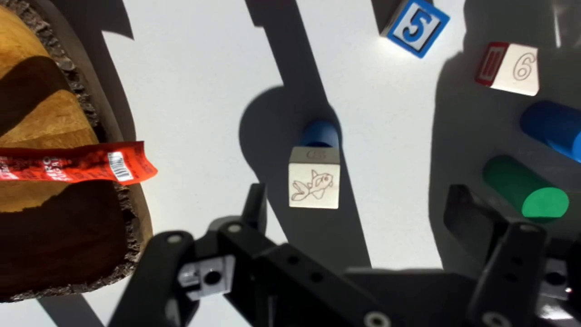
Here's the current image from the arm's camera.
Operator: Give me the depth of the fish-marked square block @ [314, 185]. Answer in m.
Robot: 0.199 metres
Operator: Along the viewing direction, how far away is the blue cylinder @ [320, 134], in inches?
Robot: 9.7 inches
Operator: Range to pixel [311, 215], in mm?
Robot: 311 millimetres
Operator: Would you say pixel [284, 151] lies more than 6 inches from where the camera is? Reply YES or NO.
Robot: YES
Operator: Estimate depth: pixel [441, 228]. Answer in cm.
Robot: 30.3 centimetres
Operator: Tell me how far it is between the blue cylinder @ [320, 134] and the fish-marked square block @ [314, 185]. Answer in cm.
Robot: 5.9 centimetres
